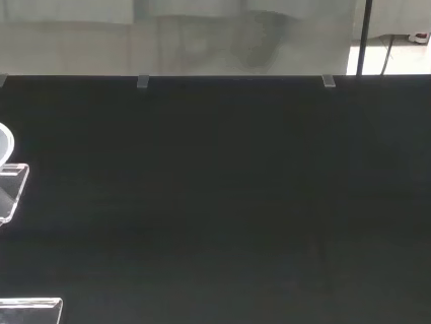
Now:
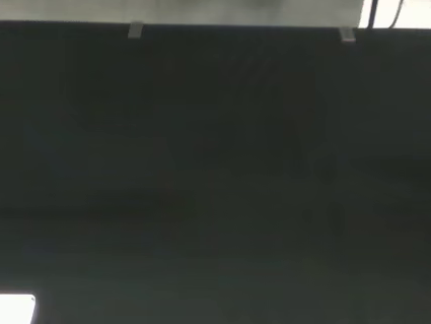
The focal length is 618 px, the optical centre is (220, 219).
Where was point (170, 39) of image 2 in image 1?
[173, 88]
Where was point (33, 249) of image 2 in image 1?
[59, 262]
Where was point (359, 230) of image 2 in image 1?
[337, 241]
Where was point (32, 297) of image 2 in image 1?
[60, 299]
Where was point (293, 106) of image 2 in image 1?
[281, 141]
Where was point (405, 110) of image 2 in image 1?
[378, 143]
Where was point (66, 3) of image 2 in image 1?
[80, 61]
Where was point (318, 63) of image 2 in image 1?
[303, 105]
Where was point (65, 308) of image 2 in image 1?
[87, 308]
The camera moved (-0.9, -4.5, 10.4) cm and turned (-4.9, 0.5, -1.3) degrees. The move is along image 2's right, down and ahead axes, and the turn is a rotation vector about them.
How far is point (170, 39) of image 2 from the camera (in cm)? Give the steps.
Same point in image 1: (173, 88)
Lens distortion: small
Corrected for the turn = (173, 88) rotated by (4.9, -0.5, 1.3) degrees = (170, 30)
Disparity in y = 30 - 39 = -9 px, too small to triangulate
Estimated depth ≈ 89.9 cm
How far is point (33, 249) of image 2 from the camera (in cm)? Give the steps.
Same point in image 1: (59, 262)
Lens distortion: small
Corrected for the turn = (59, 262) rotated by (4.9, -0.5, 1.3) degrees = (53, 205)
Disparity in y = 205 - 249 = -44 px
Pixels from centre = 205 - 219 = -14 px
Depth = (focal length · move down - pixels from centre · move ahead) / disparity = (618 · (-4.5) - (-14) · 10.4) / (-44) = (-2781 - (-145.6)) / (-44) = -2635.4 / (-44) = 59.9 cm
